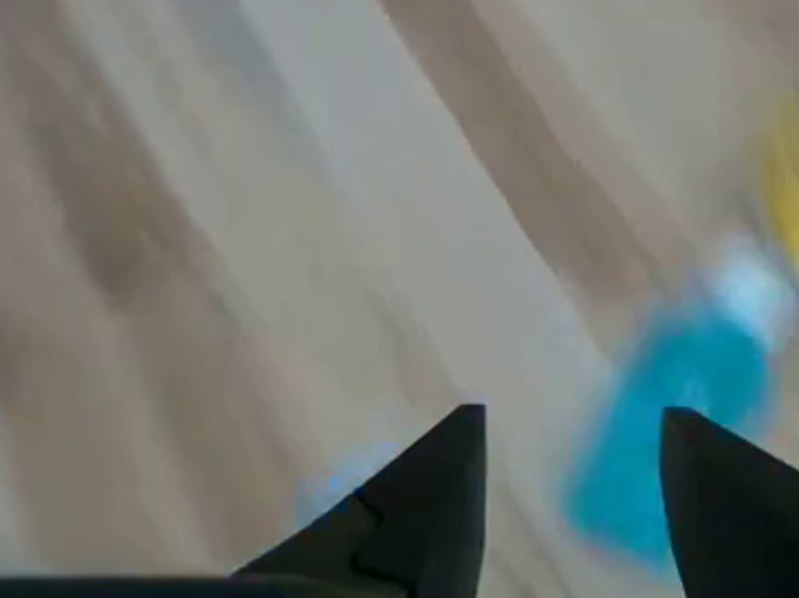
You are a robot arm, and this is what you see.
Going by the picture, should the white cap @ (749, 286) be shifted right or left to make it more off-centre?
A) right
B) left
A) right
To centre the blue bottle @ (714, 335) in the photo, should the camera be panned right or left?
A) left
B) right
B) right
